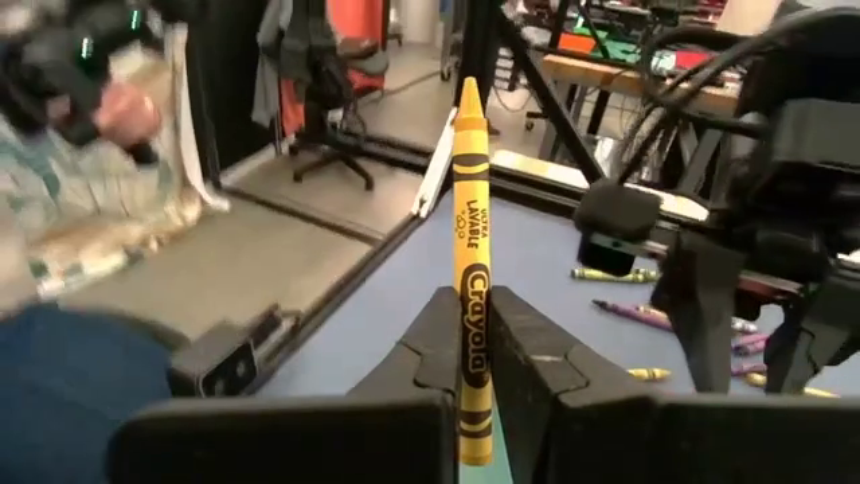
Figure out the three-component gripper-frame offset to the yellow crayon at 469,202. No need to be exact.
=> 1 millimetre left, 29 millimetres up, 3 millimetres forward.
